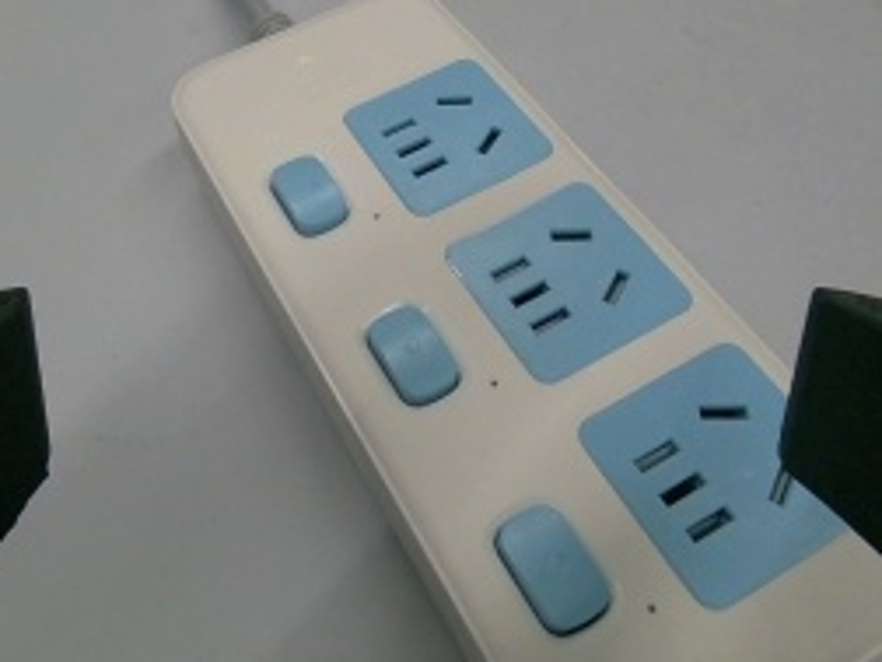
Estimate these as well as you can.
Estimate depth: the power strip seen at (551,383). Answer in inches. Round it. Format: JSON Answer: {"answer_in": 5}
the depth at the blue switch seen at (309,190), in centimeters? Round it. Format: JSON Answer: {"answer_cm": 15}
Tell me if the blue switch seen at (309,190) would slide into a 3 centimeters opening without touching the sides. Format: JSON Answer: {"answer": true}
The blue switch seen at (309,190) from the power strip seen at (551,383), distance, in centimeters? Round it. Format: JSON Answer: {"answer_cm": 6}
